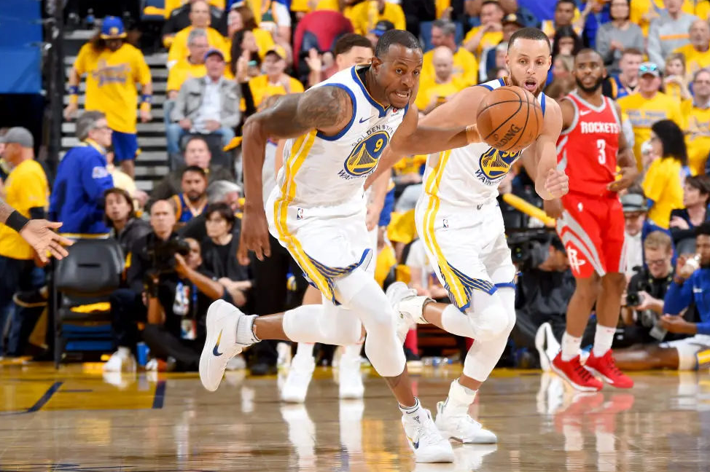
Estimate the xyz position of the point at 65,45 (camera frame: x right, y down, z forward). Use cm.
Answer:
(-384, -253, 2888)

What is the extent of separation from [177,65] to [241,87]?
1286 mm

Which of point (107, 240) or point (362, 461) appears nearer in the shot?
point (362, 461)

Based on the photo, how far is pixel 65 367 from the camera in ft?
66.7

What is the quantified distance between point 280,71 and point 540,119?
13805mm

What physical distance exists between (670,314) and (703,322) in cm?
31

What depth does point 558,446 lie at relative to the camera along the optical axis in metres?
10.9

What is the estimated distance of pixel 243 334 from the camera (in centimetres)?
1202

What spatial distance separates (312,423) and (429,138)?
8.60 feet

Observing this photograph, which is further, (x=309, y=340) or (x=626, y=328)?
(x=626, y=328)

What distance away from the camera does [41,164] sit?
2282 centimetres

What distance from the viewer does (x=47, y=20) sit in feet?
74.8

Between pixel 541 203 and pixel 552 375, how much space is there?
315 centimetres

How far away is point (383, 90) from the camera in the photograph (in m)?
10.0

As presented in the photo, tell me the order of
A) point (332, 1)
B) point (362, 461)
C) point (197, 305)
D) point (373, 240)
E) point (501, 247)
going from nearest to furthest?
point (362, 461) → point (501, 247) → point (373, 240) → point (197, 305) → point (332, 1)

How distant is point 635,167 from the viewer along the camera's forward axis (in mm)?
16322

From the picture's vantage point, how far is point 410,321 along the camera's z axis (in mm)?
13632

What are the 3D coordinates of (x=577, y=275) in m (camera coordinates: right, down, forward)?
(1.64, 0.29, 16.04)

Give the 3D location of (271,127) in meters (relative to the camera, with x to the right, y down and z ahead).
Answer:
(-0.37, -0.48, 9.64)

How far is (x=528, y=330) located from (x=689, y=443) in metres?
8.90

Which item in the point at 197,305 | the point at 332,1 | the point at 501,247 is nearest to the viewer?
the point at 501,247

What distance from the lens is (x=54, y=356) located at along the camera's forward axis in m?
21.5

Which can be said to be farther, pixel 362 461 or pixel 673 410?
pixel 673 410
